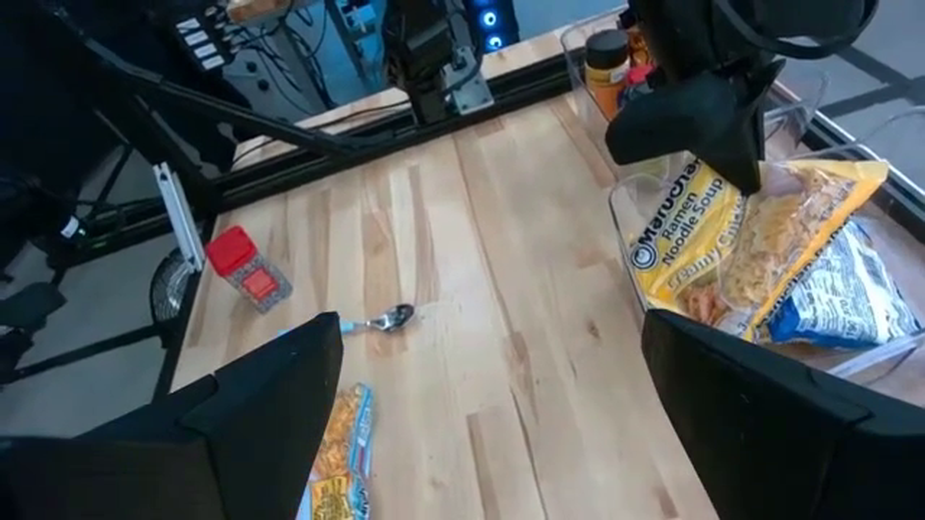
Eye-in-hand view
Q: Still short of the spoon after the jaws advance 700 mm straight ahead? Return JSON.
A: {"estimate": false}
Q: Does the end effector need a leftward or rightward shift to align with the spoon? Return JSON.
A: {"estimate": "left"}
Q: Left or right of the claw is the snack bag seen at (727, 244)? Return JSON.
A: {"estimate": "right"}
